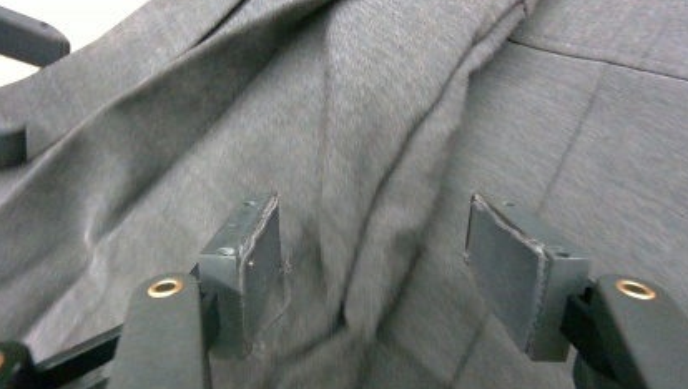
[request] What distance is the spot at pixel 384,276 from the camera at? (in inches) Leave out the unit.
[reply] 4.1
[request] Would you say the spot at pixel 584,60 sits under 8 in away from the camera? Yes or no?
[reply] yes
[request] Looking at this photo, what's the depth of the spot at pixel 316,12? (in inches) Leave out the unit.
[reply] 6.4
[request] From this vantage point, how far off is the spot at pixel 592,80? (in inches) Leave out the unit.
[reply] 5.9
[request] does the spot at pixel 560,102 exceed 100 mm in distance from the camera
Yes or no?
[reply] yes
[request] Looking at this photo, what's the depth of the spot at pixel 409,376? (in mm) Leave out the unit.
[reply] 112
